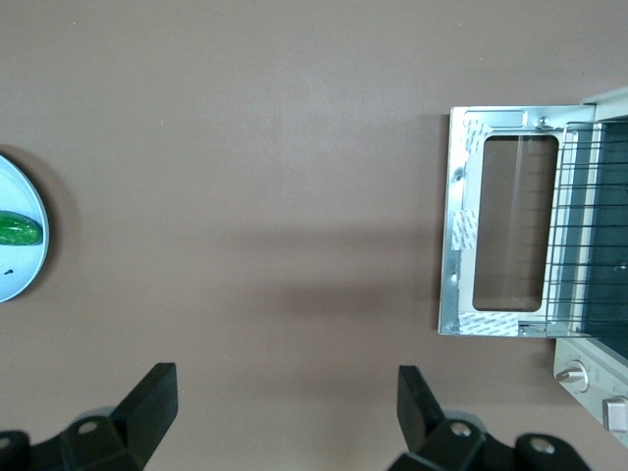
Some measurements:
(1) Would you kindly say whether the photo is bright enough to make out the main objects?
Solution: Yes, it is bright enough to make out the main objects clearly.
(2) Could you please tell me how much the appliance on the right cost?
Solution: I can't tell its price from the photo.
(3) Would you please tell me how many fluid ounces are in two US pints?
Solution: Two US pints are 32 US fluid ounces.
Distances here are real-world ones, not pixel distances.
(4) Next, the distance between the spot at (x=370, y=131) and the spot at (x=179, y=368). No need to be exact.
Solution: 43 cm
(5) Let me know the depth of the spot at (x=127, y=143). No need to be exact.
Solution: 50 cm
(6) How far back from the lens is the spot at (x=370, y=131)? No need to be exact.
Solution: 49 cm
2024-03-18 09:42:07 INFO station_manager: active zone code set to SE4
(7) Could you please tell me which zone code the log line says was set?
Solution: SE4
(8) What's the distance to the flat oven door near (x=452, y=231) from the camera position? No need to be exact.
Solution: 47 cm
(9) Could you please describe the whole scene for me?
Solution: A small oven with its door open and a wire rack inside stands at the right, on a plain greyish-brown surface. At the left edge is part of a pale blue plate holding a green, cucumber-like item. Two black gripper fingers reach in from the bottom.
